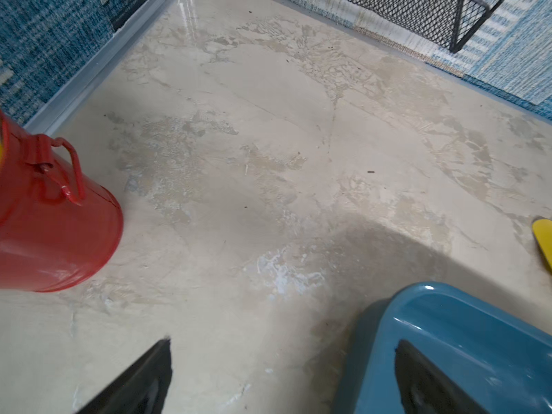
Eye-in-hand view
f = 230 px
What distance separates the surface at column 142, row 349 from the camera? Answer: 199 millimetres
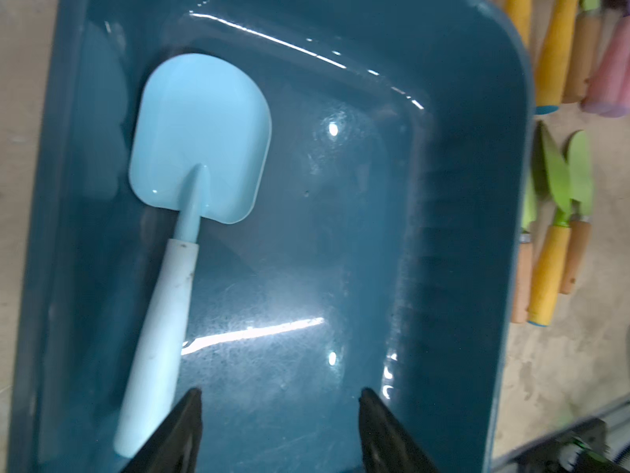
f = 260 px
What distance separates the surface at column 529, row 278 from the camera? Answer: 299 millimetres
